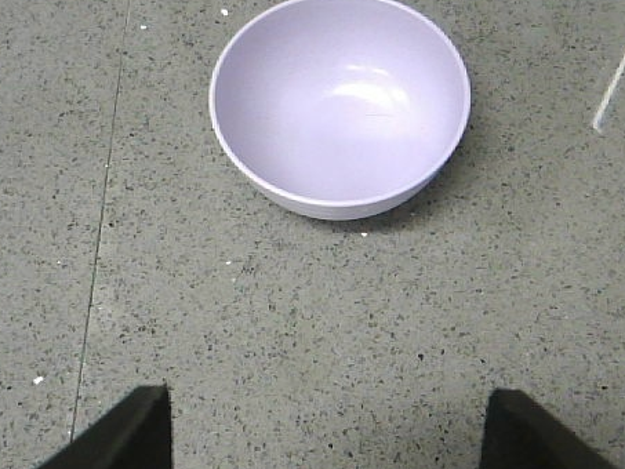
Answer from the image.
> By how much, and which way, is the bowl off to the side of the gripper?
0.007 m right.
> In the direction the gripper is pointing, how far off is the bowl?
Approx. 0.307 m.
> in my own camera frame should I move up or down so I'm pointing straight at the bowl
Up.
